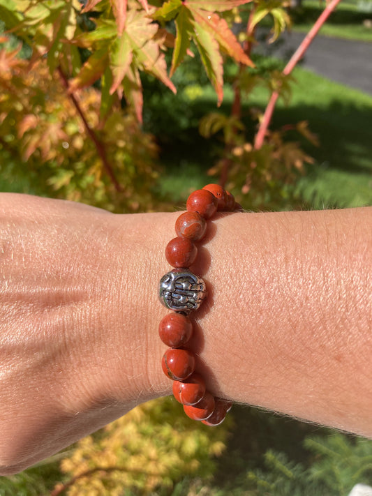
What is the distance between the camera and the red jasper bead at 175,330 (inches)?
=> 6.4
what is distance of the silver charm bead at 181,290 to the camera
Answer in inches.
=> 6.5
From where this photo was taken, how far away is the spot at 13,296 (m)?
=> 0.181
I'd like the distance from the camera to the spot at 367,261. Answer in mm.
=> 155
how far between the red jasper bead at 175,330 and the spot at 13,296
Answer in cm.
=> 5.1
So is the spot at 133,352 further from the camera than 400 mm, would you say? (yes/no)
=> No
